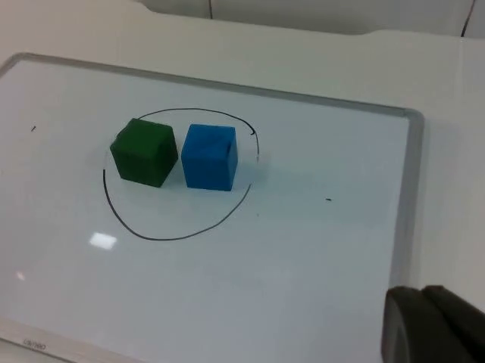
- Compared with the spot now at the image centre, does the green cube near (144,147) slip out of the picture later or earlier when the camera turns right?
(A) earlier
(B) later
- A
- Which side of centre, right or left, is the only one the green cube near (144,147) is present in?
(A) left
(B) right
- A
